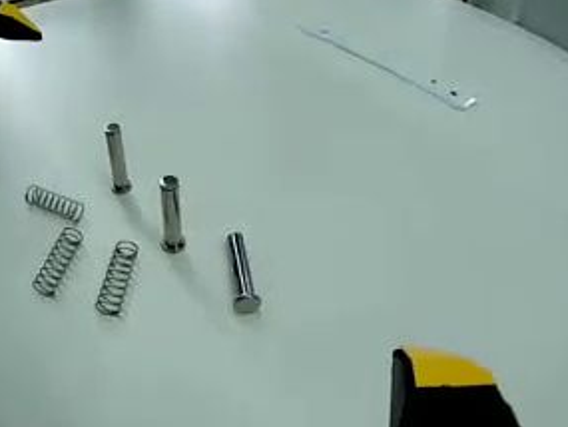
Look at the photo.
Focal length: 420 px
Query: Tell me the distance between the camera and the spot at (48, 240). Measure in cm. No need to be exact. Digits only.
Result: 27
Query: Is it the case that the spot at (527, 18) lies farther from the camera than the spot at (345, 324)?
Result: Yes.
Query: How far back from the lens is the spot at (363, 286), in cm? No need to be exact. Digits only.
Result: 28
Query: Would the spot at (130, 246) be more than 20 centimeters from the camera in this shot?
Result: Yes.
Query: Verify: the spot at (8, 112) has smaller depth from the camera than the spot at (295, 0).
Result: Yes.
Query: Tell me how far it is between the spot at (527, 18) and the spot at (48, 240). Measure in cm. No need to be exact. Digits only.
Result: 111
